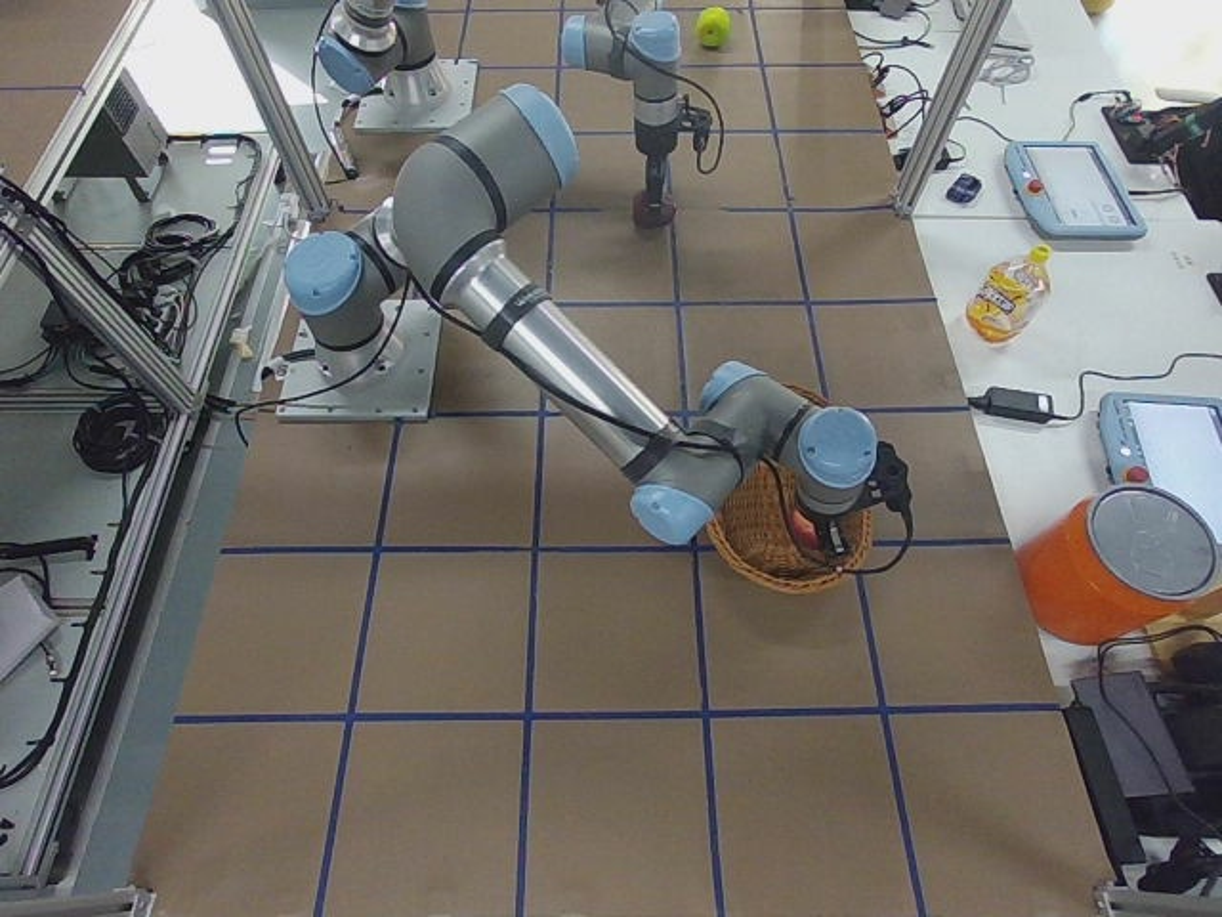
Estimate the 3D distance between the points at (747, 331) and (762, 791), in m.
0.75
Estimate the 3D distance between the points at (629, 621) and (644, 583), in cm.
6.2
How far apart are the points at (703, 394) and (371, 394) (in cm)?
65.4
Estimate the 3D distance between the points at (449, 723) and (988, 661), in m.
0.75
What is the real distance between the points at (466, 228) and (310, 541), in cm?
61.0
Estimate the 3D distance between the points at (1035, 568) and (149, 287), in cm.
240.3
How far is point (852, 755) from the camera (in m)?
0.92
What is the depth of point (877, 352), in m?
1.24
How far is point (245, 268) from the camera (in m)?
2.28
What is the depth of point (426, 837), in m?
0.88
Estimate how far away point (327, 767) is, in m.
0.92
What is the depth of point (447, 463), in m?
1.14
